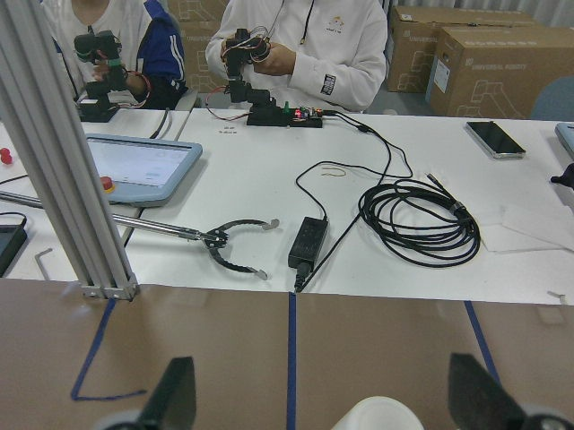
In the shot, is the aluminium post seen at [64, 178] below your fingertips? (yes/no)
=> No.
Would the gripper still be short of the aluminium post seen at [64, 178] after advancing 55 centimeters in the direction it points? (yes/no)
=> No.
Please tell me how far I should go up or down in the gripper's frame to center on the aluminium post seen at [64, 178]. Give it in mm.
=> 65 millimeters up.
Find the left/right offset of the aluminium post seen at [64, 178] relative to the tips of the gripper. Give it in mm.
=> 243 millimeters left.
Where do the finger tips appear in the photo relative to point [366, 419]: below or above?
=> Above.
